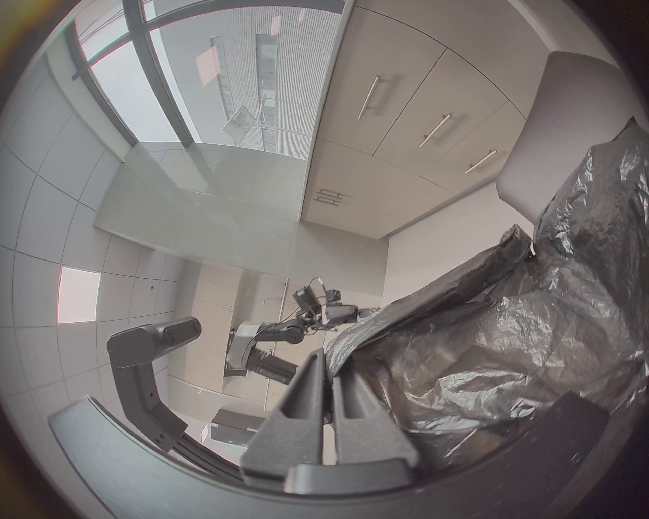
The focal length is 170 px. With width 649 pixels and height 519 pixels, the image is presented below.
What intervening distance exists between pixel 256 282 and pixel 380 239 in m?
2.310

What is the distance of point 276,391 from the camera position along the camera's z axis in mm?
2352

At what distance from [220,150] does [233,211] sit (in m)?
0.643

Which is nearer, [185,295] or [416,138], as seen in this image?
[416,138]

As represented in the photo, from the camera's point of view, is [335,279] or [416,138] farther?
[335,279]

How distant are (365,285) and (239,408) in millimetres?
3435

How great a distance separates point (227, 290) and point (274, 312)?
88.0 centimetres

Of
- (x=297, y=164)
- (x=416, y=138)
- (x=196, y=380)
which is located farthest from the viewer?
(x=196, y=380)

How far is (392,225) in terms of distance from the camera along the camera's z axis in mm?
1131

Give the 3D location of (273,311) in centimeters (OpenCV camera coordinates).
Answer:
(-89.5, 88.5, 291.9)

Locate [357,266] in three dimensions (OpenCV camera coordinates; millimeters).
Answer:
(254, 49, 1355)

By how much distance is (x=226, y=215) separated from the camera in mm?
1191

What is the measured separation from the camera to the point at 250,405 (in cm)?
256.2

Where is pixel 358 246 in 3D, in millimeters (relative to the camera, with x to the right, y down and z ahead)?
(265, -110, 1382)

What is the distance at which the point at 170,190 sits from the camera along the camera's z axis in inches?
43.59

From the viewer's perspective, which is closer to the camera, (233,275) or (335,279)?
(335,279)

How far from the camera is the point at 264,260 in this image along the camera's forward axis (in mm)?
1206

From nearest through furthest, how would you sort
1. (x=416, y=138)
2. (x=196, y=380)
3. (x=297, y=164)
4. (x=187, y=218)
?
(x=416, y=138) → (x=187, y=218) → (x=297, y=164) → (x=196, y=380)

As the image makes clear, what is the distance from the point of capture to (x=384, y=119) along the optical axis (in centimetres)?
43.5

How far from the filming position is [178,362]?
7.258 feet

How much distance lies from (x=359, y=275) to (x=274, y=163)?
1.159 m

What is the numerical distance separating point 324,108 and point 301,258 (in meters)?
0.959

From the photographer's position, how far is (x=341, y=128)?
0.505 meters
